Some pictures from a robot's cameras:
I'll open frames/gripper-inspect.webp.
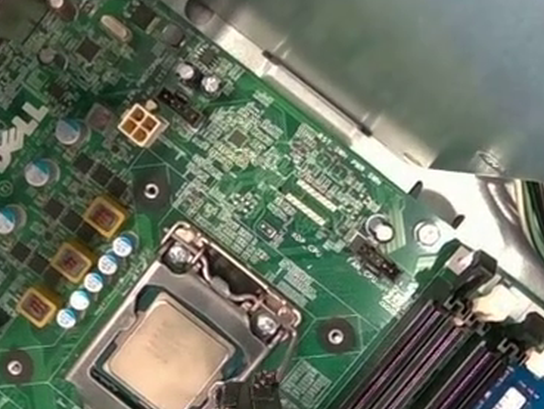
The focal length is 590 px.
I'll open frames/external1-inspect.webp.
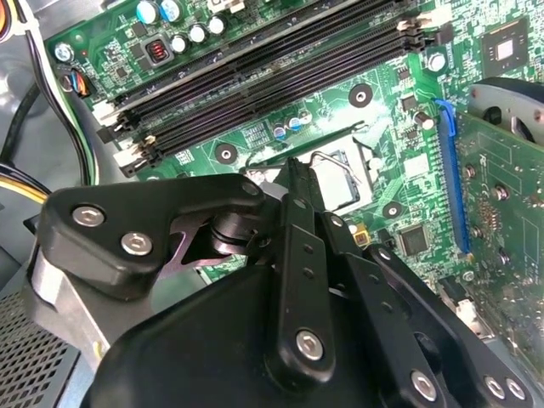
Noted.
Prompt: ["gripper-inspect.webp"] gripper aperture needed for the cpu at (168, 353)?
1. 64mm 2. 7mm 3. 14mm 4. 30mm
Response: 4

